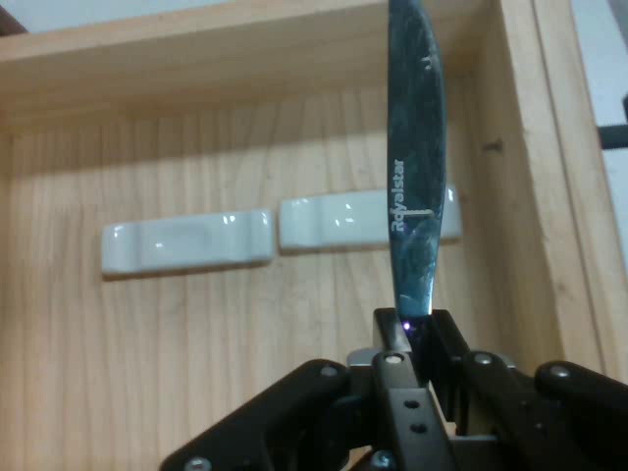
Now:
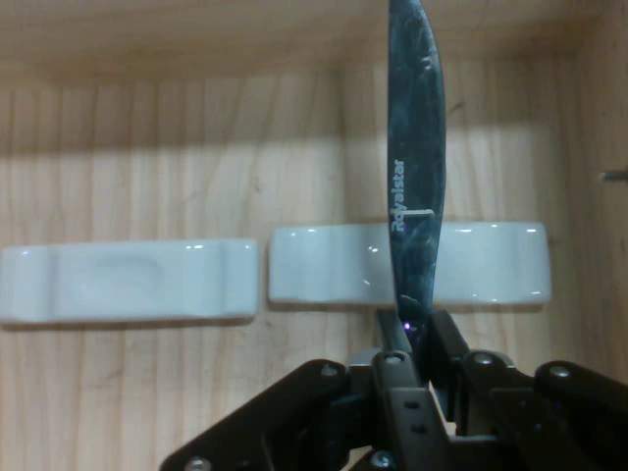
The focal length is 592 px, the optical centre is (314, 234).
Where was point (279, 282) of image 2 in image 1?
[286, 235]
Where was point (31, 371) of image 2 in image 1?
[125, 306]
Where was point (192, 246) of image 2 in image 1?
[228, 216]
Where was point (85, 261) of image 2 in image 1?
[158, 230]
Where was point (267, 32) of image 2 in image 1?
[269, 74]
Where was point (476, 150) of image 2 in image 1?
hidden
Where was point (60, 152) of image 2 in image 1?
[135, 162]
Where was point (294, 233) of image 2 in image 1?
[295, 203]
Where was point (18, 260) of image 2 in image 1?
[113, 233]
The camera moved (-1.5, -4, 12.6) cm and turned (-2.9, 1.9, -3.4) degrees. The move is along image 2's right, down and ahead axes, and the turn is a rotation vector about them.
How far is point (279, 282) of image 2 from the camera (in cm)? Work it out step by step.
Same point in image 1: (286, 235)
Lens distortion: small
Without the rotation = (286, 235) rotated by (2.9, -1.9, 3.4) degrees = (267, 203)
Parallax in y = 203 - 282 = -79 px
Pixels from centre = 203 - 234 = -31 px
Depth = (focal length * move down - pixels from centre * move ahead) / parallax = (592 * (-4) - (-31) * 12.6) / (-79) = (-2368 - (-390.6)) / (-79) = -1977.4 / (-79) = 25.0 cm
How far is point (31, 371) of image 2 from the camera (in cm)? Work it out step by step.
Same point in image 1: (125, 306)
Lens distortion: small
Without the rotation = (125, 306) rotated by (2.9, -1.9, 3.4) degrees = (101, 264)
Parallax in y = 264 - 371 = -107 px
Pixels from centre = 264 - 234 = 30 px
Depth = (focal length * move down - pixels from centre * move ahead) / parallax = (592 * (-4) - 30 * 12.6) / (-107) = (-2368 - 378) / (-107) = -2746 / (-107) = 25.7 cm
